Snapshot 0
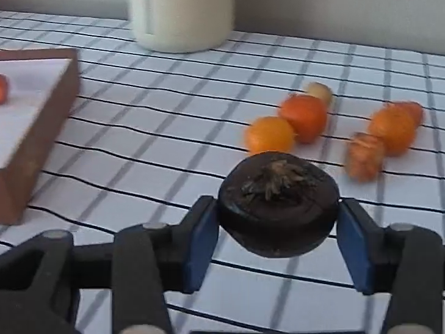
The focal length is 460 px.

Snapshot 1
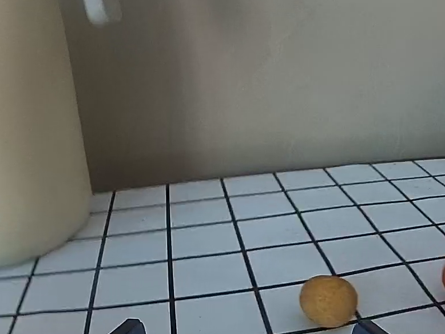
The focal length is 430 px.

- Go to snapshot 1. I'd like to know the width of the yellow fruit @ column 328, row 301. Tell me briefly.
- Side to side, the width of the yellow fruit @ column 328, row 301 is about 28 millimeters.
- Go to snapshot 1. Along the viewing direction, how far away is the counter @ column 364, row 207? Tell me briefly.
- Looking through the camera, the counter @ column 364, row 207 is about 315 millimeters away.
